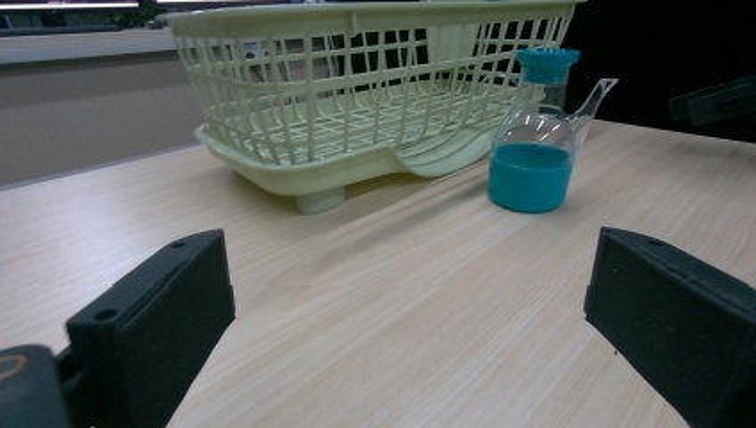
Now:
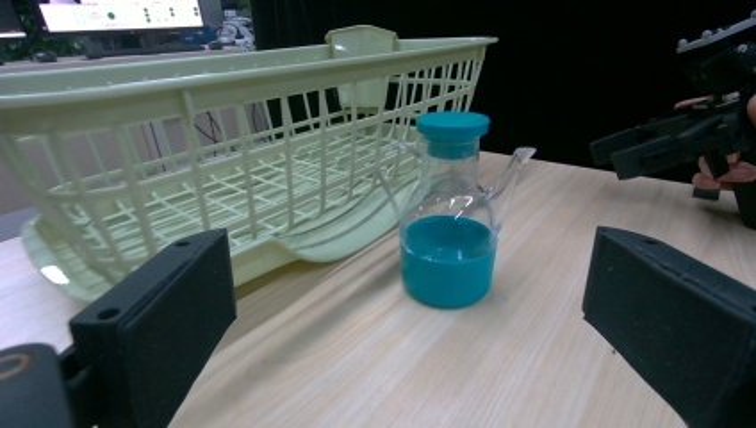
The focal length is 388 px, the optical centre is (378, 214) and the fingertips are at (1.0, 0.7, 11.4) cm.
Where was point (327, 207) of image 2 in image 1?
[426, 135]
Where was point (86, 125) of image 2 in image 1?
[290, 32]
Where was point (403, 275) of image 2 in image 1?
[489, 186]
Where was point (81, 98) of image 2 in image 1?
[294, 10]
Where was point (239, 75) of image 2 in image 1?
[389, 5]
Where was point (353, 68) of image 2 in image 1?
[465, 11]
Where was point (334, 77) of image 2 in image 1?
[449, 18]
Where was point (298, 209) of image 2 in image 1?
[408, 128]
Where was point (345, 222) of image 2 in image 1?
[437, 153]
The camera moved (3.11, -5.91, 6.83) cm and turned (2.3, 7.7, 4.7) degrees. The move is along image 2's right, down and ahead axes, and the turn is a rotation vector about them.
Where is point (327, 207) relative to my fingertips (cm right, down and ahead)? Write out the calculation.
In image 1: (426, 135)
Lens distortion: small
Corrected for the turn = (426, 135) rotated by (-2.3, -7.7, -4.7) degrees = (368, 150)
Disparity in y = 150 - 207 = -57 px
Pixels from centre = 150 - 214 = -64 px
Depth = (focal length * move down - pixels from centre * move ahead) / disparity = (388 * (-5.91) - (-64) * 6.83) / (-57) = (-2293.08 - (-437.12)) / (-57) = -1855.96 / (-57) = 32.6 cm
Right of the camera = (x - centre x) * depth / focal length = (327 - 378) * 32.6 / 388 = -4.3 cm
Down from the camera = (y - centre y) * depth / focal length = (207 - 214) * 32.6 / 388 = -0.6 cm
From the fingertips = (right, down, depth) - fingertips = (-4.3, -0.6, 32.6) - (1.0, 0.7, 11.4) = (-5.3, -1.3, 21.2) cm
Would the fingertips close on that exact spot? no
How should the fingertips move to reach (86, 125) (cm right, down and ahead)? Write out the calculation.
In image 1: (290, 32)
Lens distortion: small
Corrected for the turn = (290, 32) rotated by (-2.3, -7.7, -4.7) degrees = (221, 53)
Disparity in x = 221 - 86 = 135 px
Pixels from centre = 221 - 378 = -157 px
Depth = (focal length * move right - pixels from centre * move ahead) / disparity = (388 * 3.11 - (-157) * 6.83) / 135 = (1206.68 - (-1072.31)) / 135 = 2278.99 / 135 = 16.9 cm
Right of the camera = (x - centre x) * depth / focal length = (86 - 378) * 16.9 / 388 = -12.7 cm
Down from the camera = (y - centre y) * depth / focal length = (125 - 214) * 16.9 / 388 = -3.9 cm
From the fingertips = (right, down, depth) - fingertips = (-12.7, -3.9, 16.9) - (1.0, 0.7, 11.4) = (-13.7, -4.6, 5.5) cm
Would the fingertips close on that exact spot? no
